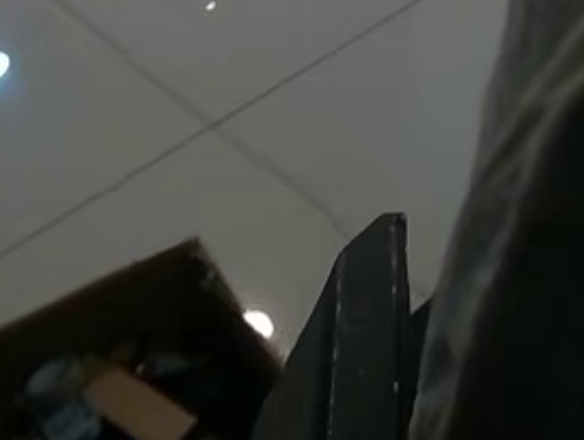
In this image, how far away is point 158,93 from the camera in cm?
118.3

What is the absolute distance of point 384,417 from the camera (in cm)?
7.3

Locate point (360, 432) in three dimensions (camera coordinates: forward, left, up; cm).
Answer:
(7.2, -0.6, -1.8)

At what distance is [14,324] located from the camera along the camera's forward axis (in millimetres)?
774

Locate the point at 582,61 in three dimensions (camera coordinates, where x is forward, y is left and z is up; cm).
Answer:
(5.9, -2.1, 1.1)

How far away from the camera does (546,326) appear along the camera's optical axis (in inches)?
2.67

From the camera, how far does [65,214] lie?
1.066m

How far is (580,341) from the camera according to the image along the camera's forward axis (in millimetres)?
67

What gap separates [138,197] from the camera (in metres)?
1.069

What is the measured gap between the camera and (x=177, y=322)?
2.754 feet

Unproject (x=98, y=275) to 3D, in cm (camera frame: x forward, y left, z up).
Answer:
(100.2, 21.5, -6.1)

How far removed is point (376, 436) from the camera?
7.1cm
